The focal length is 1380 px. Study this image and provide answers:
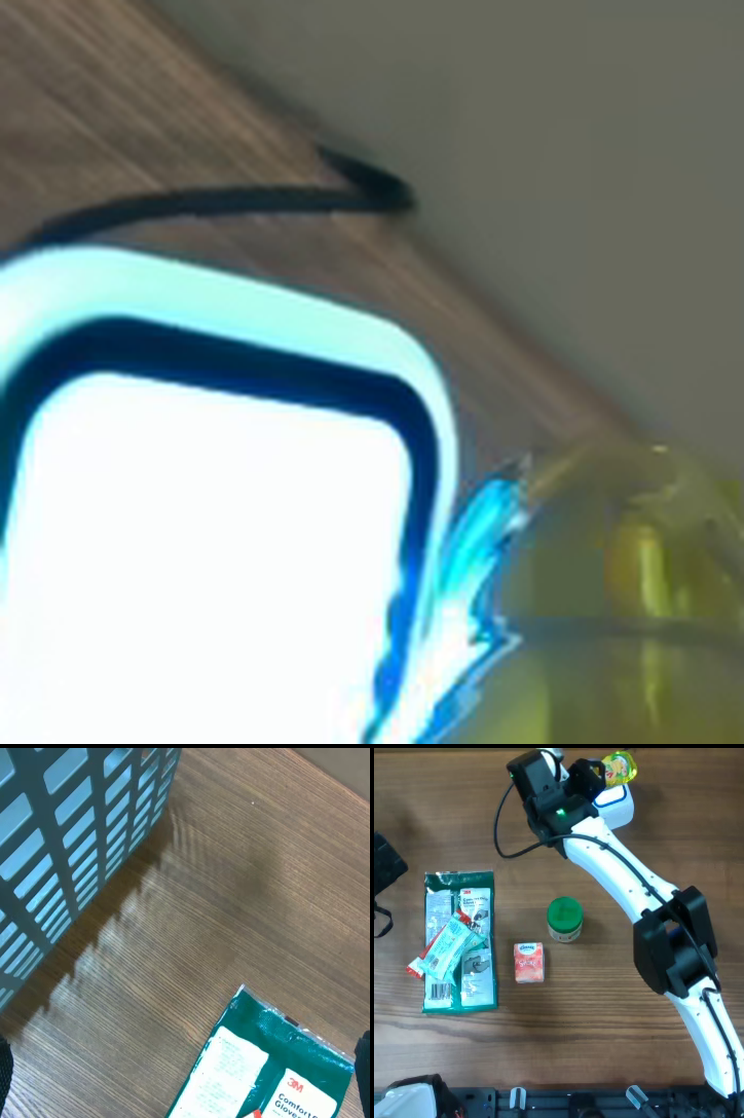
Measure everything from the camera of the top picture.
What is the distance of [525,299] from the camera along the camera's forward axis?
0.368 m

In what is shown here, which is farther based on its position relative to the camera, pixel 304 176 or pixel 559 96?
pixel 304 176

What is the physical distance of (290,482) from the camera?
0.606ft

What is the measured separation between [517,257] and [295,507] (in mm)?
178

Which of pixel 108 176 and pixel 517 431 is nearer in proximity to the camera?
pixel 108 176

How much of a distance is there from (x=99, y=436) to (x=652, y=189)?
0.188 metres

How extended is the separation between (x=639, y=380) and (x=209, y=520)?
23.7 cm

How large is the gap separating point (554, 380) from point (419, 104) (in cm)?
11.0

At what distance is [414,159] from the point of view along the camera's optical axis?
1.073 ft

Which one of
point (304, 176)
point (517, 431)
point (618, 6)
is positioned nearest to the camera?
point (618, 6)

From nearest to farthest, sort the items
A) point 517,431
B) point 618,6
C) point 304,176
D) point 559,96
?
point 618,6 → point 559,96 → point 304,176 → point 517,431

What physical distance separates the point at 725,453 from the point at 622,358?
0.060m

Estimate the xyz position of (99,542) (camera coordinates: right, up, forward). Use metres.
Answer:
(-0.030, -0.020, 0.164)

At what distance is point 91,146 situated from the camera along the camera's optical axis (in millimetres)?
282

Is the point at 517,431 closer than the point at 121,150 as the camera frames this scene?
No

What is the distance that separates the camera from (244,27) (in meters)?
0.301

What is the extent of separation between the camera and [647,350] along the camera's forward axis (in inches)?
14.82

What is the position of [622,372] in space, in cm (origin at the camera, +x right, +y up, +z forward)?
(7.3, 0.0, 39.1)

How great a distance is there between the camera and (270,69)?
0.310m

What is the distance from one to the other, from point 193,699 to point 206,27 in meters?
0.172

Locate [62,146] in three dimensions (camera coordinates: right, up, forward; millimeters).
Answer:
(-58, 43, 277)

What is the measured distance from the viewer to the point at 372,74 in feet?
0.997

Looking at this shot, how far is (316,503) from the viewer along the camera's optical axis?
188 millimetres
